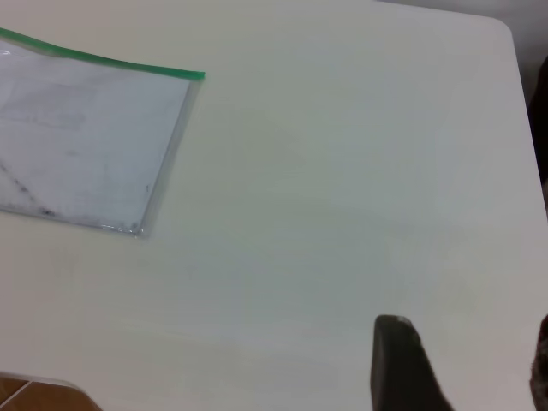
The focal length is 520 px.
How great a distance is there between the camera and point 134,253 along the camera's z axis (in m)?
0.508

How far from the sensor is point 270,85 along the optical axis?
2.094 ft

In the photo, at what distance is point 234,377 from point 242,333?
0.039 meters

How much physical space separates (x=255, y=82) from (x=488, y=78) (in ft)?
0.980

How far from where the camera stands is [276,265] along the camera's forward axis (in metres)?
0.511

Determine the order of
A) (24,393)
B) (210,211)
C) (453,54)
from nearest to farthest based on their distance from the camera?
1. (24,393)
2. (210,211)
3. (453,54)

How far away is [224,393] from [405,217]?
0.843 ft

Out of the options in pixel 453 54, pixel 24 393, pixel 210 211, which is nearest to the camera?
pixel 24 393

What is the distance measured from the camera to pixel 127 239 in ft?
1.689

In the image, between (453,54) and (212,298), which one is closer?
(212,298)

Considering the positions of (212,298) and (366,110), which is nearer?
(212,298)

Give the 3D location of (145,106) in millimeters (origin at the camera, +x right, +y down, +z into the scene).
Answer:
(-143, -120, 606)

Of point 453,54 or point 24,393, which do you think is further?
point 453,54

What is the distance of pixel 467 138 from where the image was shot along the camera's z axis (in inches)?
24.25

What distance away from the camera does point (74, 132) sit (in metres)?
0.578

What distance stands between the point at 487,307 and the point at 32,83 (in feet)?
1.808

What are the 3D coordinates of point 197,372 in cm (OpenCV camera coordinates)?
(-6.2, 14.1, 45.1)

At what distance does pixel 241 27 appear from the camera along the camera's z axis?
68.9 cm

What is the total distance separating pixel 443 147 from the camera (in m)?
0.605

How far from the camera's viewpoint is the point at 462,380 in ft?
1.523

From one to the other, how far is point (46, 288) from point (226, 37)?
0.384m

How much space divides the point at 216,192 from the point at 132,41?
250 mm

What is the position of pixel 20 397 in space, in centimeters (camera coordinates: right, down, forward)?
(-20.5, 15.5, 43.3)
